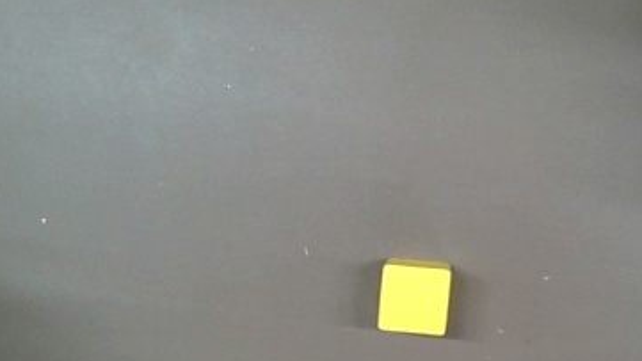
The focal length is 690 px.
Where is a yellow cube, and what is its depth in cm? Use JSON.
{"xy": [417, 285], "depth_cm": 50.7}
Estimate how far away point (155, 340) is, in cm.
57.0
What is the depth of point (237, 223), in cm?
55.3
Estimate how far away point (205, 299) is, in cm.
56.3
